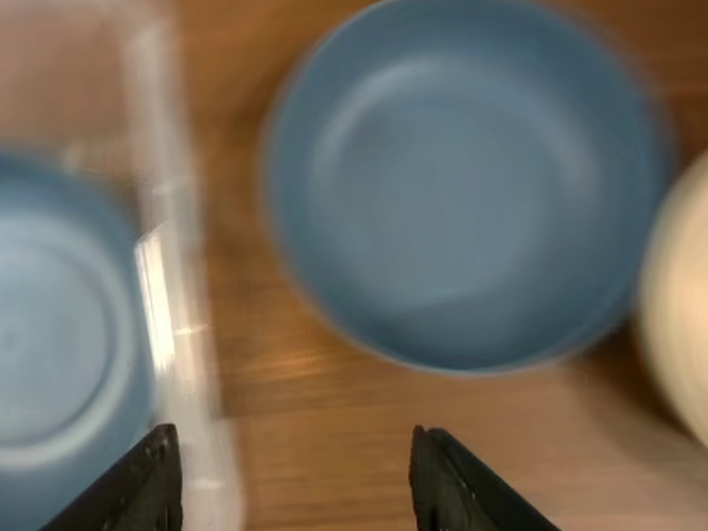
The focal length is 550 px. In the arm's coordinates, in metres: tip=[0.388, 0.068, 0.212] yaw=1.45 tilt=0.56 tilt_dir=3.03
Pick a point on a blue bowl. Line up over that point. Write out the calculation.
Blue bowl: at (469, 151)
Going straight down, the gripper lands at: (313, 360)
Offset right in the image ≈ 0.093 m
Offset up in the image ≈ 0.126 m
Image right, in the arm's axes = (cos(yaw), sin(yaw)) = (cos(1.45), sin(1.45)) = (0.121, 0.993)
Image up, in the arm's axes = (-sin(yaw), cos(yaw)) = (-0.993, 0.121)
Move = offset right × image right + offset up × image up = 0.093 × (0.121, 0.993) + 0.126 × (-0.993, 0.121) = (-0.114, 0.108) m
Target = tip + move = (0.388, 0.068) + (-0.114, 0.108) = (0.274, 0.176) m
Distance to move = √((-0.114)² + 0.108²) = 0.157 m
Lined up to begin with (within 0.02 m)? 0.157 ≥ 0.02, so no
